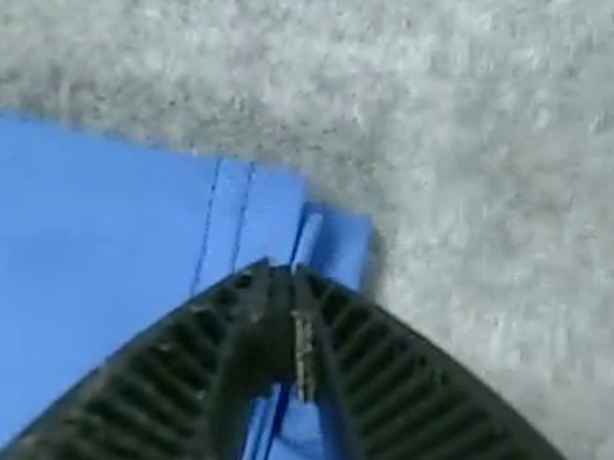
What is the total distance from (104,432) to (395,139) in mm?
95

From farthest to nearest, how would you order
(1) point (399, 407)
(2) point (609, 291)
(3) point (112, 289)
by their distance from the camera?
(2) point (609, 291) → (3) point (112, 289) → (1) point (399, 407)

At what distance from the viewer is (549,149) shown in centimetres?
17.6

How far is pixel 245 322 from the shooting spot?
11.8 cm

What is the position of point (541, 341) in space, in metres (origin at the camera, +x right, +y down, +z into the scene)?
(0.050, 0.024, 0.186)

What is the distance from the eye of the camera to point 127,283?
159mm

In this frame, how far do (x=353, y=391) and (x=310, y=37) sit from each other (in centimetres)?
8.6

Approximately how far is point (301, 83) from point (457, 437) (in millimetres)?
93

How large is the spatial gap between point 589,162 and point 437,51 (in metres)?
0.039

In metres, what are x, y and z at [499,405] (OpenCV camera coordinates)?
(0.022, 0.020, 0.101)

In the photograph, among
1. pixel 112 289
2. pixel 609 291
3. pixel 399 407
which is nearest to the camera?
pixel 399 407

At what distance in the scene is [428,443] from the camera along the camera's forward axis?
9.6cm

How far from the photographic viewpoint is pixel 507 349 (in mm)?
186

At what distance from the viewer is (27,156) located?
15.6 cm

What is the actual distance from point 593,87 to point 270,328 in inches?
3.58

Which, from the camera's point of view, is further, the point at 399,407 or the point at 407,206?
the point at 407,206

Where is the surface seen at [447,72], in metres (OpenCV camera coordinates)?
(0.028, -0.032, 0.172)

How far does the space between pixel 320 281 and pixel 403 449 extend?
3.6cm

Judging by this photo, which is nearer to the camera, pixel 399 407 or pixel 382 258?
pixel 399 407

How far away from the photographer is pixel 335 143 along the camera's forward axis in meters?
0.175

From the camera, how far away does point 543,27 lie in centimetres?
17.0

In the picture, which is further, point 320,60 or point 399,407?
point 320,60

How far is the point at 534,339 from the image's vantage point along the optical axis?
0.186 m
